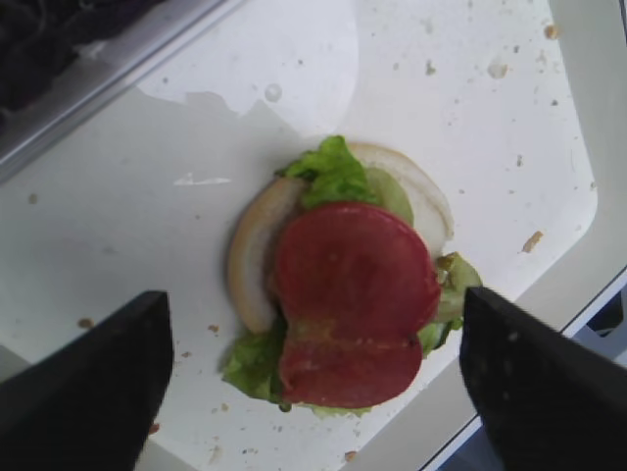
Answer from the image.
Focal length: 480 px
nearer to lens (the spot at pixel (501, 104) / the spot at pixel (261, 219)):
the spot at pixel (261, 219)
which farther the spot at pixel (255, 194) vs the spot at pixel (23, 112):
the spot at pixel (255, 194)
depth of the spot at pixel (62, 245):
15 centimeters
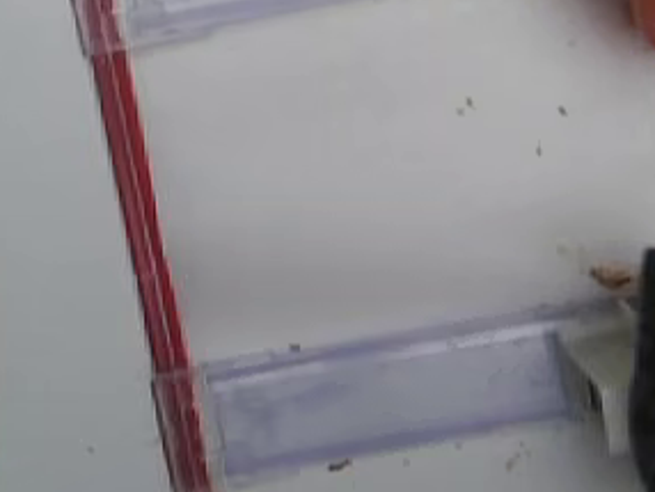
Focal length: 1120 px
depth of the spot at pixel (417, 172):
33 centimeters
